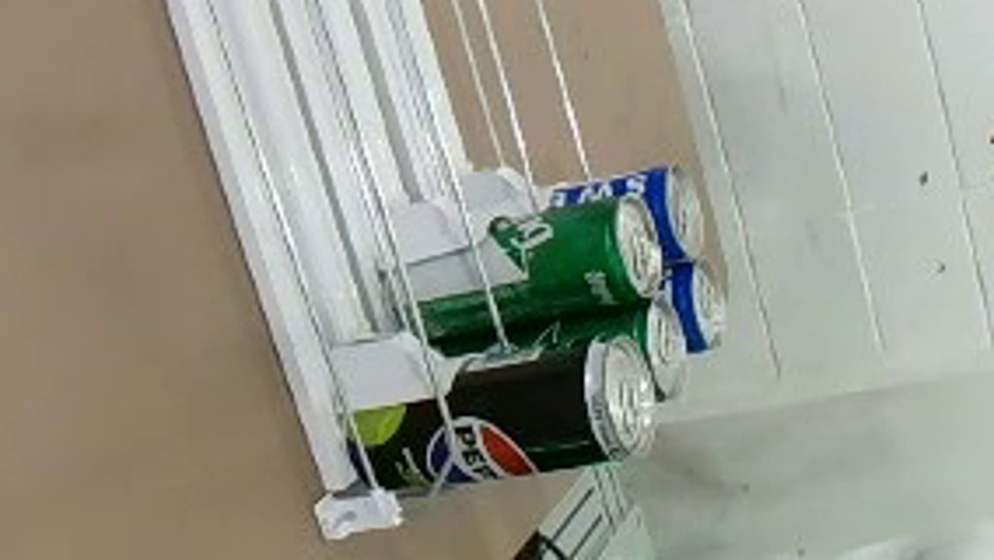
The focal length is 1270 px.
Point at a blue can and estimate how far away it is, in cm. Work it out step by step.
Position in the image: (694, 295)
Edge pixels: (681, 264), (715, 345)
Size in the image = sqrt((715 - 681)^2 + (345 - 264)^2) = 88 px
Real size: about 4.7 cm
Distance from the camera = focal length * real size / size in the image = 1270 * 4.7 / 88 = 67.8 cm
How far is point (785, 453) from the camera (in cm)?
219.9
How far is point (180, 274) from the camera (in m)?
0.497
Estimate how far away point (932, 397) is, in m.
2.067
